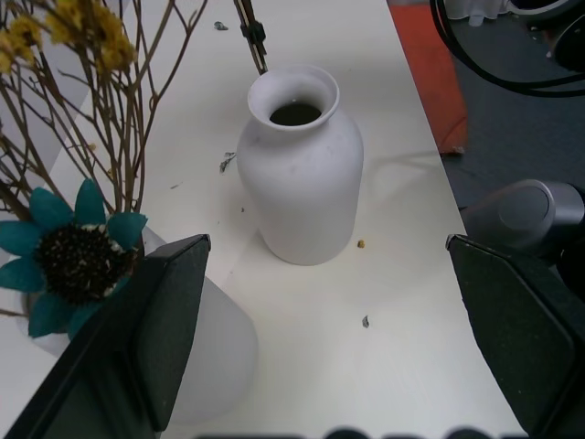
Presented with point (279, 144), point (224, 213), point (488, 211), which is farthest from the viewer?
point (488, 211)

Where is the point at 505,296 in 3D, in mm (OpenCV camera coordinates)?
(45, 16, 76)

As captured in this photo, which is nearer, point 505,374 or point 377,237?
point 505,374

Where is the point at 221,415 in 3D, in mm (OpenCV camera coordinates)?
(-46, 123, 228)

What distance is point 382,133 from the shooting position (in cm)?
35.3

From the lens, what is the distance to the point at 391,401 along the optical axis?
222mm

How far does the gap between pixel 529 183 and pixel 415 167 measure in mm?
180

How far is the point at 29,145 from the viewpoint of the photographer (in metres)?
0.111

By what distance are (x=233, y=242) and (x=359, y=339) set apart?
127 millimetres

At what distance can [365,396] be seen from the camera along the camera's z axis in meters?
0.226

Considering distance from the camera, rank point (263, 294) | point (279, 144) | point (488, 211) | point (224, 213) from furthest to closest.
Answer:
point (488, 211), point (224, 213), point (263, 294), point (279, 144)

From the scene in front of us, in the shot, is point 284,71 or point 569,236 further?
point 569,236

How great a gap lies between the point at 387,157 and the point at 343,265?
0.120 meters

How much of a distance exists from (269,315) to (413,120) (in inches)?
9.42

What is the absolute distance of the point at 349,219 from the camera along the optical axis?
0.861 feet

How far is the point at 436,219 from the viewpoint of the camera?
292 mm

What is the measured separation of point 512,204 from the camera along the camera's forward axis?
1.367ft

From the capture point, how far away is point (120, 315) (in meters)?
0.063

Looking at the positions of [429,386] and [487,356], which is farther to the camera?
[429,386]

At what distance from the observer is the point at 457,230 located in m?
0.284

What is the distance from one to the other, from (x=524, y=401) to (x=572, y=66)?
31.6 centimetres

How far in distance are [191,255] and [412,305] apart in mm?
202

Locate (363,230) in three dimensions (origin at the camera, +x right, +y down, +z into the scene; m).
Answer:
(0.057, 0.006, 0.294)
